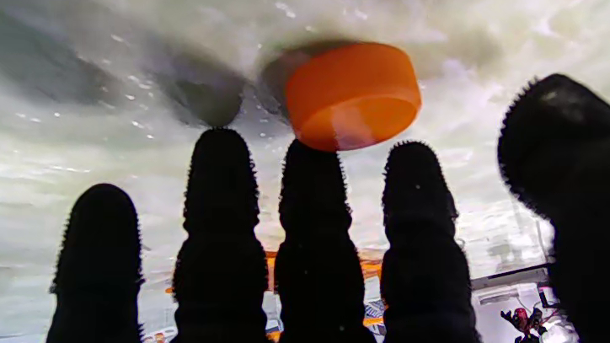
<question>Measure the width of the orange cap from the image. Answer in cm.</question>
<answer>Close to 3.1 cm.</answer>
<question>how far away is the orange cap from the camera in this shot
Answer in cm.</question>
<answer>The depth is 10.2 cm.</answer>
